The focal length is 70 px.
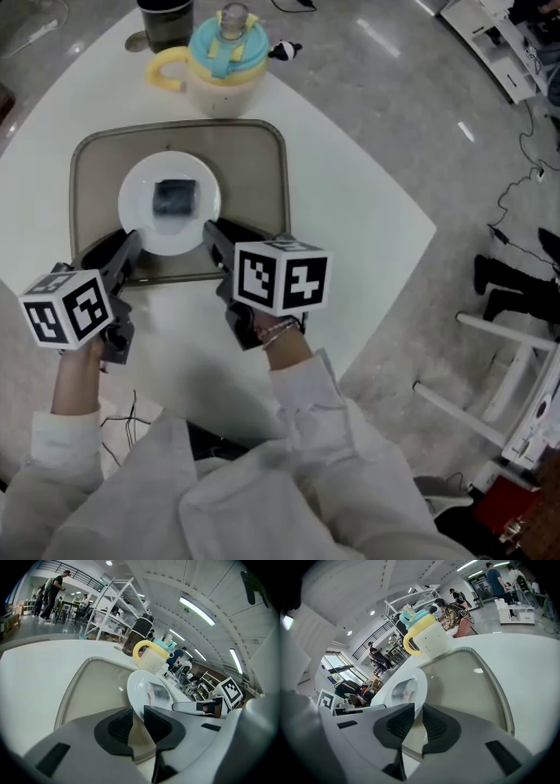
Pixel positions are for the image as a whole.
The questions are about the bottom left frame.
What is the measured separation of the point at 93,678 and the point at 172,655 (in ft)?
1.18

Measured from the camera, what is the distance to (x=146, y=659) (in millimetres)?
297

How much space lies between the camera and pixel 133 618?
181.5cm

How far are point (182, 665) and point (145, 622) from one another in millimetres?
2910

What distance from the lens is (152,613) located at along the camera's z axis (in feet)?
11.58

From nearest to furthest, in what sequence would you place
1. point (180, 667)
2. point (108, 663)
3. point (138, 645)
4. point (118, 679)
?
point (118, 679)
point (108, 663)
point (138, 645)
point (180, 667)

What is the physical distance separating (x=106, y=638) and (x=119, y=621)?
58.5 centimetres

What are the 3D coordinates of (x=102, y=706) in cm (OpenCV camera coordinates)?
(-6.7, 6.1, 10.4)

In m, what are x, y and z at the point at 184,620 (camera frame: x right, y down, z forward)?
(2.176, -2.526, 2.333)

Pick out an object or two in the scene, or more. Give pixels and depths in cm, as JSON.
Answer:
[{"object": "plate", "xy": [137, 686], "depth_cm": 14.8}]

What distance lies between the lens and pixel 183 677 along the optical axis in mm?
2510

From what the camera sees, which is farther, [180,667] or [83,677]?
[180,667]

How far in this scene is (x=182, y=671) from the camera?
2.51 meters

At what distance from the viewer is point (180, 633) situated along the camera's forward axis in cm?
353.8

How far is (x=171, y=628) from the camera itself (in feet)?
12.34

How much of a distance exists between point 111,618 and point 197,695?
532.6 cm

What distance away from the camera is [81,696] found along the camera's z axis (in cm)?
9.2

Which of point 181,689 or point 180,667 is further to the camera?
point 181,689
